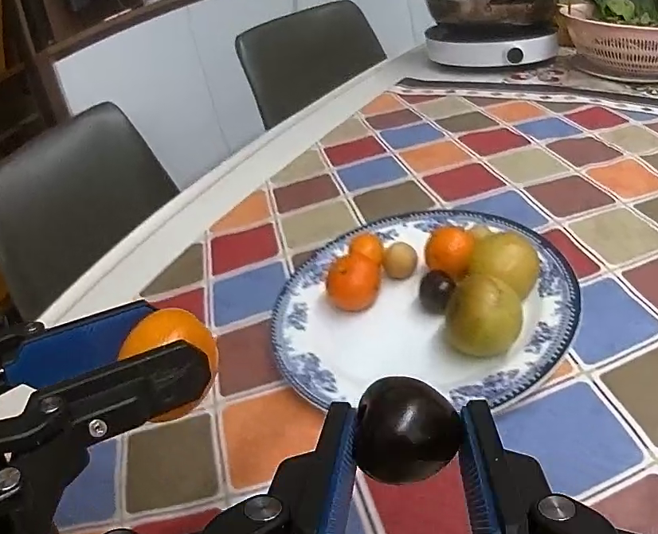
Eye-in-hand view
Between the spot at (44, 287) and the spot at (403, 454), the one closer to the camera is the spot at (403, 454).
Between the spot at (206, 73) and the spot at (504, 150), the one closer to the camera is the spot at (504, 150).
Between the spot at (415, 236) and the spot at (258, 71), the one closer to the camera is the spot at (415, 236).
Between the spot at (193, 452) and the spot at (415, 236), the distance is ten inches.
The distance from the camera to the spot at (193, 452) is twelve inches.
